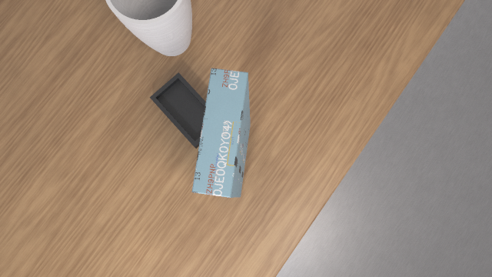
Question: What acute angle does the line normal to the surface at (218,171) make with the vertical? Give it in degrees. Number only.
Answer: 0

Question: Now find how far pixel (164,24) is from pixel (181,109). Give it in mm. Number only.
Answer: 135

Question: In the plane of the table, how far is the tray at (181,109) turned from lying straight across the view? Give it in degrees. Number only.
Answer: 48

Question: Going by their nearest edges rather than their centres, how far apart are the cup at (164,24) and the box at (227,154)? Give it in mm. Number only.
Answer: 105

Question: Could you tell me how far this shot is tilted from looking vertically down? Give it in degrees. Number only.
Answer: 9

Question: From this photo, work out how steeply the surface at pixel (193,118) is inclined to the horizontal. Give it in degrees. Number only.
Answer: 0

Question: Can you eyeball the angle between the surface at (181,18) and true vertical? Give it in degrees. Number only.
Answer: 3

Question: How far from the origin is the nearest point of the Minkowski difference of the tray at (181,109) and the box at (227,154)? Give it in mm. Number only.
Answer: 6

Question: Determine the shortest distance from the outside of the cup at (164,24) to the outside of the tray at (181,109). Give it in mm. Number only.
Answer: 27

